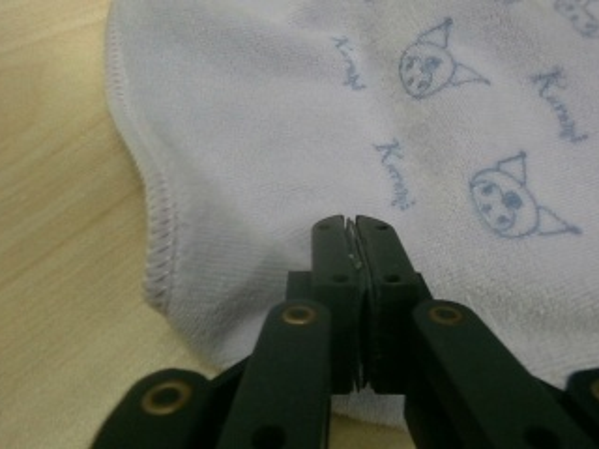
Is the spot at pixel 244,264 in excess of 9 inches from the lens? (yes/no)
No
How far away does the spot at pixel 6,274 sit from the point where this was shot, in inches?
About 4.7 inches from the camera.
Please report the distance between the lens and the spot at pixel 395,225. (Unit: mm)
Approximately 108 millimeters.
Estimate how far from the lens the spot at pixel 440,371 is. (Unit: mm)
Around 56 millimeters.
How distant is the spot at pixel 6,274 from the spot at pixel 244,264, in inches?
Roughly 3.0 inches.
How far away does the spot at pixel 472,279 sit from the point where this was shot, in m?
Depth: 0.098 meters.
